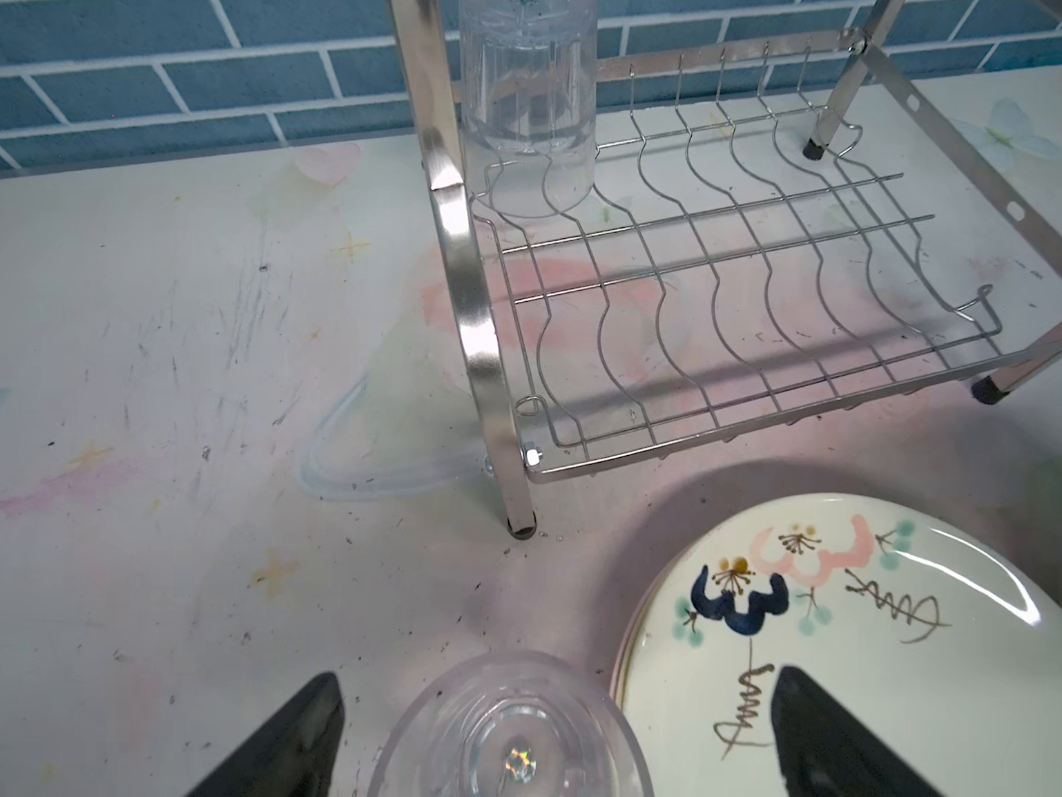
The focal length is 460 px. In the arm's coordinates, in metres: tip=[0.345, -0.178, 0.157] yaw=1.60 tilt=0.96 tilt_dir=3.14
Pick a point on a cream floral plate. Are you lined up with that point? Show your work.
Cream floral plate: at (840, 585)
Where the gripper would land if lowered straight down: (533, 690)
Gap right in the picture ≈ 0.141 m
Gap up in the picture ≈ 0.039 m
Picture right, in the arm's axes = (cos(yaw), sin(yaw)) = (cos(1.60), sin(1.60)) = (-0.029, 1.000)
Picture up, in the arm's axes = (-sin(yaw), cos(yaw)) = (-1.000, -0.029)
Move = gap right × picture right + gap up × picture up = 0.141 × (-0.029, 1.000) + 0.039 × (-1.000, -0.029) = (-0.043, 0.140) m
New position = tip + move = (0.345, -0.178) + (-0.043, 0.140) = (0.302, -0.038) m
Distance to move = √((-0.043)² + 0.140²) = 0.146 m
Lined up (within 0.02 m)? 0.146 ≥ 0.02, so no
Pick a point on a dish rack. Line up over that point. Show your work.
Dish rack: at (739, 254)
Where the gripper would land if lowered straight down: (533, 690)
Gap right in the picture ≈ 0.149 m
Gap up in the picture ≈ 0.264 m
Picture right, in the arm's axes = (cos(yaw), sin(yaw)) = (cos(1.60), sin(1.60)) = (-0.029, 1.000)
Picture up, in the arm's axes = (-sin(yaw), cos(yaw)) = (-1.000, -0.029)
Move = gap right × picture right + gap up × picture up = 0.149 × (-0.029, 1.000) + 0.264 × (-1.000, -0.029) = (-0.268, 0.141) m
New position = tip + move = (0.345, -0.178) + (-0.268, 0.141) = (0.077, -0.037) m
Distance to move = √((-0.268)² + 0.141²) = 0.303 m
Lined up before the move (within 0.02 m)? 0.303 ≥ 0.02, so no
